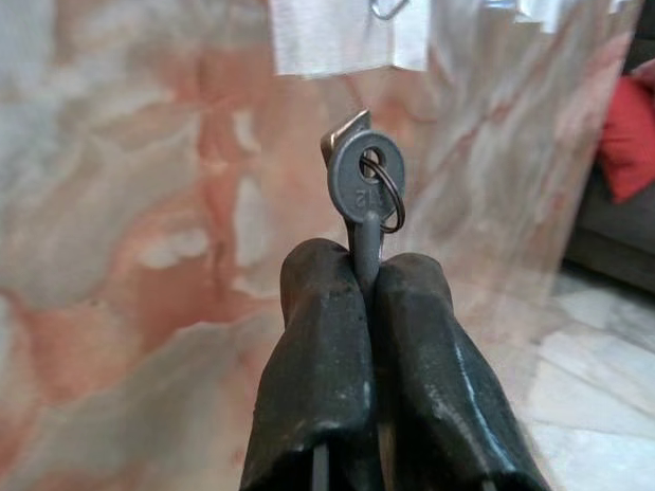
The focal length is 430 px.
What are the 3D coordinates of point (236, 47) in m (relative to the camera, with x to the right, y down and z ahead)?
(-0.028, -0.061, 0.131)

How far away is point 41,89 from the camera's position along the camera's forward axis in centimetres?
9.8

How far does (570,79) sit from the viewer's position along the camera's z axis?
442 millimetres

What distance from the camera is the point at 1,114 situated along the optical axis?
9.3 cm

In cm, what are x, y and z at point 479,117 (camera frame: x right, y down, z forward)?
(10.4, -8.7, 29.1)

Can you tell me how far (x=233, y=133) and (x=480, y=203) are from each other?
10.26 inches

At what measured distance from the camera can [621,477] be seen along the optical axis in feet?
2.974

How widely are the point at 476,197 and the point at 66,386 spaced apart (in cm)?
29.9

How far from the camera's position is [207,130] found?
133 mm

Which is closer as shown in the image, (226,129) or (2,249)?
(2,249)

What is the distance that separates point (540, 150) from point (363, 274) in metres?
0.425

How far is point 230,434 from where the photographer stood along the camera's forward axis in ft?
0.618

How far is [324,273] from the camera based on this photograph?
0.278ft

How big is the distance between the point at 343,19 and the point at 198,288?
4.44 inches

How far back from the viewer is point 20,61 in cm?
9.3

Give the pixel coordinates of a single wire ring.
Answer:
(390, 201)

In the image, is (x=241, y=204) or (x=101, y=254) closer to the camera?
(x=101, y=254)

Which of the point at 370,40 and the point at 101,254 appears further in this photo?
the point at 370,40
